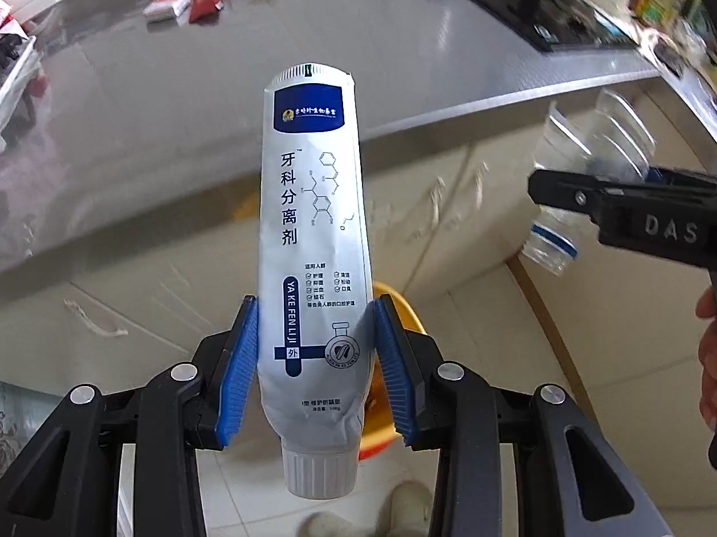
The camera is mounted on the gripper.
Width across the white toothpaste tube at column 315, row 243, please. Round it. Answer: 4 centimeters or so.
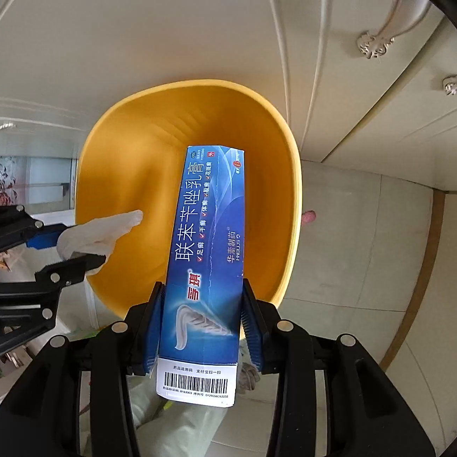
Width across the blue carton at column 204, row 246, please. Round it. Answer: 4 centimeters or so.
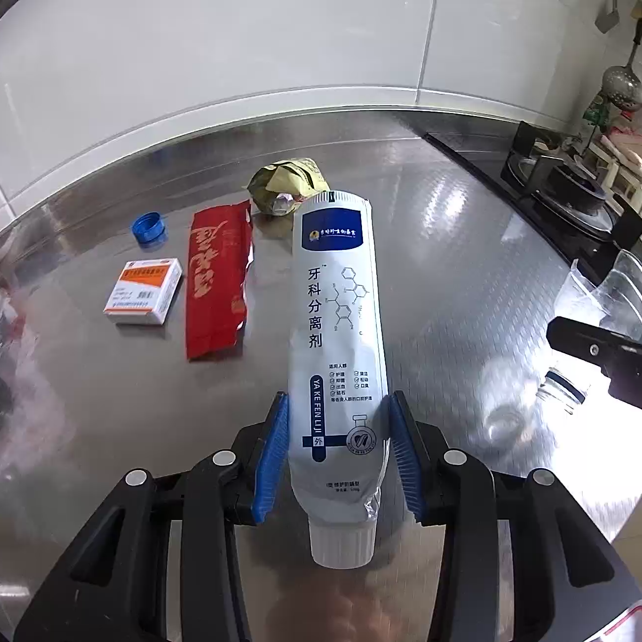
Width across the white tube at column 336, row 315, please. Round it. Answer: 4 centimeters or so.
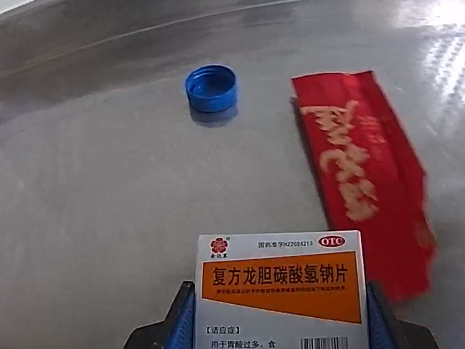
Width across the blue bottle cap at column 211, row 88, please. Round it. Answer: 3 centimeters or so.
